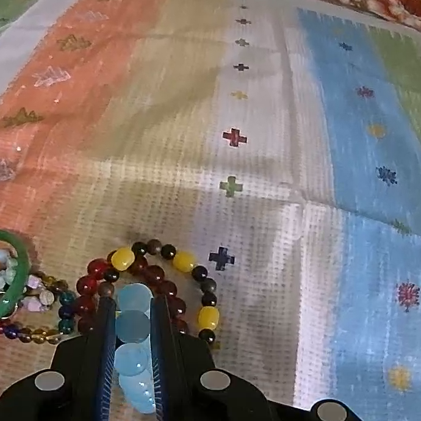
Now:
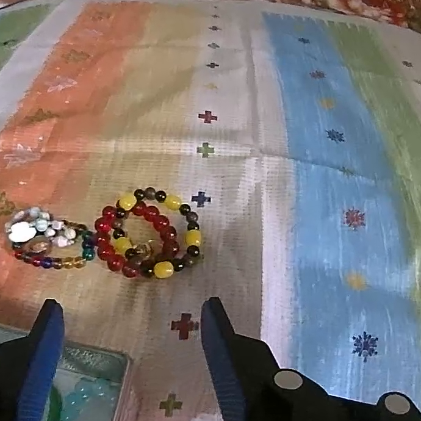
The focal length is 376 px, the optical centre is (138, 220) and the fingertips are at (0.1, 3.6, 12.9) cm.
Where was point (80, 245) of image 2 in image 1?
[57, 313]
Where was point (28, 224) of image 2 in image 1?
out of view
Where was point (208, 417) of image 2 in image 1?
out of view
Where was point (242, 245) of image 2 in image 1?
[271, 331]
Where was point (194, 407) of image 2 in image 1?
out of view
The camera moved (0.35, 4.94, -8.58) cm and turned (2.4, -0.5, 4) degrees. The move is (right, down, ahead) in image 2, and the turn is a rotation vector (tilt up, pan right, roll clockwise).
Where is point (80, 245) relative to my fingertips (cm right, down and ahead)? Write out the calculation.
Same point in image 1: (57, 313)
Lens distortion: small
Without the rotation = (57, 313) rotated by (-2.4, 0.5, -4) degrees = (67, 335)
Shift in y = 335 - 245 = 90 px
Pixels from centre = 335 - 220 = 115 px
Depth = (focal length * move down - pixels from centre * move ahead) / shift = (376 * 4.94 - 115 * (-8.58)) / 90 = (1857.44 - (-986.7)) / 90 = 2844.14 / 90 = 31.6 cm
Right of the camera = (x - centre x) * depth / focal length = (80 - 138) * 31.6 / 376 = -4.9 cm
Down from the camera = (y - centre y) * depth / focal length = (245 - 220) * 31.6 / 376 = 2.1 cm
Offset = (right, down, depth) - fingertips = (-4.9, 2.1, 31.6) - (0.1, 3.6, 12.9) = (-5.0, -1.5, 18.7) cm
Between the fingers? no
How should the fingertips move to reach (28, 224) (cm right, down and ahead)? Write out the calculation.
Same point in image 1: out of view, so can't triangulate
Estimated depth ≈ 31.1 cm
Right of the camera ≈ -9.3 cm
Down from the camera ≈ 0.3 cm
Offset = (right, down, depth) - fingertips = (-9.3, 0.3, 31.1) - (0.1, 3.6, 12.9) = (-9.4, -3.3, 18.2) cm
Between the fingers? no
